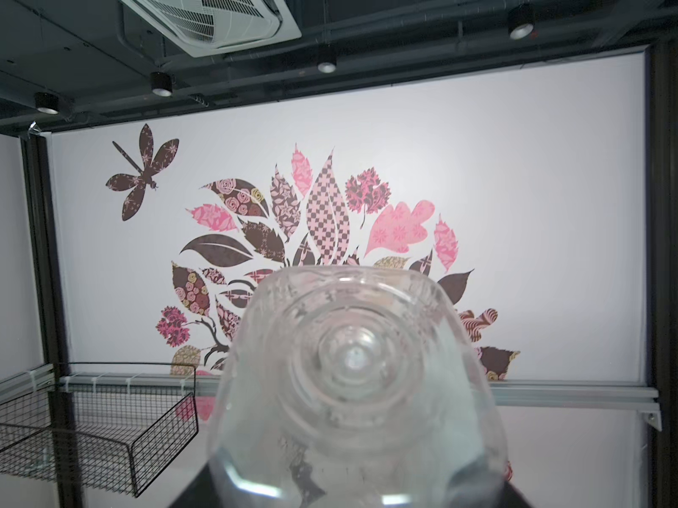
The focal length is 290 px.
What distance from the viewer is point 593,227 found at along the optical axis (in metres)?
0.458

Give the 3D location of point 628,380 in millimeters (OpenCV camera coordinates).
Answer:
(495, 201, 475)

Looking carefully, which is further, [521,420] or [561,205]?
[521,420]

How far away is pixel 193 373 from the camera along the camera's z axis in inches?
25.40

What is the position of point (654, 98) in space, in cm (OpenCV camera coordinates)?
(48.2, -22.2, 41.0)

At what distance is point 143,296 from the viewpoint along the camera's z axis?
2.165 ft

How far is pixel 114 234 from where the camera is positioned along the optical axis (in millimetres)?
660

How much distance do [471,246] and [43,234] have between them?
36.18 inches

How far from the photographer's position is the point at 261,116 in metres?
0.566

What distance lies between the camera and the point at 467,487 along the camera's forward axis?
6.2cm

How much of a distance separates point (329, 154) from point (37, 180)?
666mm

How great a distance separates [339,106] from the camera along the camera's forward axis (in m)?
0.533

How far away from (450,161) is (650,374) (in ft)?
1.520

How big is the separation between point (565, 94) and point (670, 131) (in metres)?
0.152

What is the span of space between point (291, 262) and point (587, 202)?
1.753 feet

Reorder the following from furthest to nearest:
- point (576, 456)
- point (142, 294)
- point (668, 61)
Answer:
point (142, 294), point (576, 456), point (668, 61)

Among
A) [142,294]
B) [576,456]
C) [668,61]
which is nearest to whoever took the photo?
[668,61]

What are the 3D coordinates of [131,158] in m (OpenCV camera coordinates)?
(-0.452, -0.195, 0.633)

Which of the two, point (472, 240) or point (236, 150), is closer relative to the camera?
point (472, 240)

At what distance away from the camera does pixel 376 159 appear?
1.730 feet

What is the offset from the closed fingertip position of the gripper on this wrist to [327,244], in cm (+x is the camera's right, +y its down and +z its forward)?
(-2.6, -6.6, 46.8)

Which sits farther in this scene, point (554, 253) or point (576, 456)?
point (576, 456)

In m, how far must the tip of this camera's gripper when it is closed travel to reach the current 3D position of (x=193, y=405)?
0.678

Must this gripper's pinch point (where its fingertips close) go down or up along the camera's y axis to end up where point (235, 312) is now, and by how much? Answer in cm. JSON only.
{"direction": "down", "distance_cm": 6.7}

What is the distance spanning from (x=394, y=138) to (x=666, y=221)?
43.7cm

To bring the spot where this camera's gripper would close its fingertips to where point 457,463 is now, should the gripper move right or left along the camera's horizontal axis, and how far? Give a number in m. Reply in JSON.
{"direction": "right", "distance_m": 0.023}

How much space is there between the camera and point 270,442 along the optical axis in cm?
7.8
